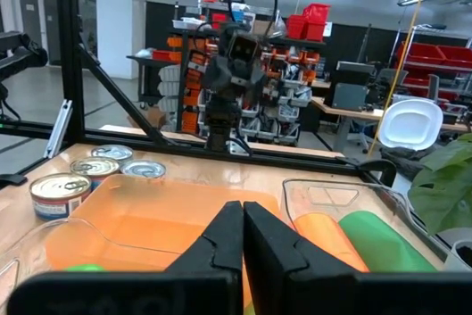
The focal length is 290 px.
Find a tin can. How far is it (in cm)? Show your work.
Pixel: (118, 152)
Edge pixels: (95, 147), (132, 156)
Size in the image = sqrt((132 - 95)**2 + (156 - 147)**2) = 38 px
Actual size ~ 8.3 cm
Distance = focal length * actual size / size in the image = 290 * 8.3 / 38 = 63.3 cm
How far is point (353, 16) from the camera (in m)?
3.461
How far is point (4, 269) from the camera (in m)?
0.322
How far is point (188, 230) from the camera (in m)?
0.437
